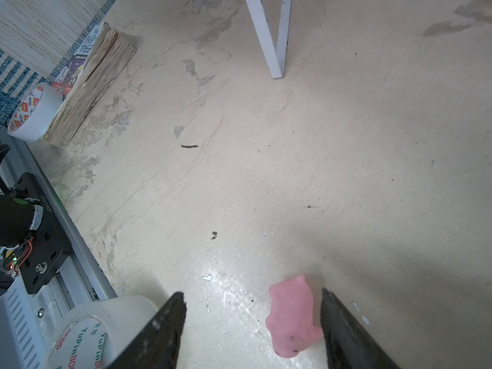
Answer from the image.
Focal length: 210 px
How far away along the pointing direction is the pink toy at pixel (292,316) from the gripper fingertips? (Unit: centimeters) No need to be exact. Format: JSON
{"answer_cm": 3}
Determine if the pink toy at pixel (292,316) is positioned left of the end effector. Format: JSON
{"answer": false}
